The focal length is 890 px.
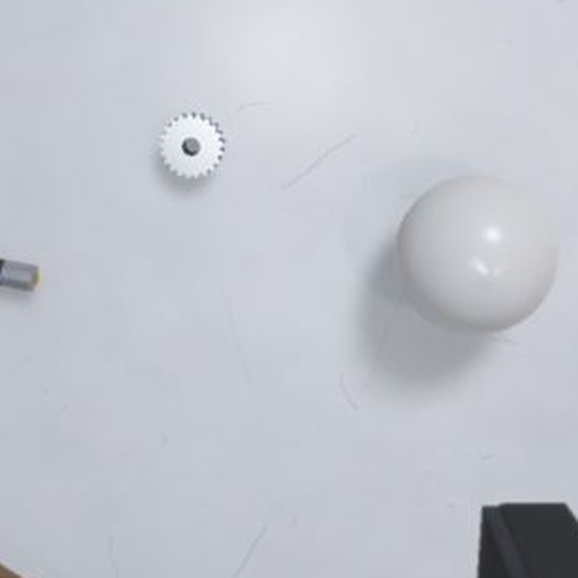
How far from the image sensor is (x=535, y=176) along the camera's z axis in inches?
13.00

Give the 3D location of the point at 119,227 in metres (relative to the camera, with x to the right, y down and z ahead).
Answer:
(-0.065, -0.024, 0.341)

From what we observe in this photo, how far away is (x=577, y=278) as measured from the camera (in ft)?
1.119

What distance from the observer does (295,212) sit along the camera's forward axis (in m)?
0.337

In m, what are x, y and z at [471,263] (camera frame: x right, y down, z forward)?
(0.058, -0.008, 0.283)

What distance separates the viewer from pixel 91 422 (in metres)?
0.365

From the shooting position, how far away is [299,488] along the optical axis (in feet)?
1.217

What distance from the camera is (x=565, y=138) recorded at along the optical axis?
1.069ft

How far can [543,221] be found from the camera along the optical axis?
292 millimetres

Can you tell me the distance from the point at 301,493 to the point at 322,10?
0.635ft

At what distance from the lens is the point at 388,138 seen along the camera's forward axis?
32.8 centimetres

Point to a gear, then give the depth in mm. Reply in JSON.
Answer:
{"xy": [180, 150], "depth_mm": 322}
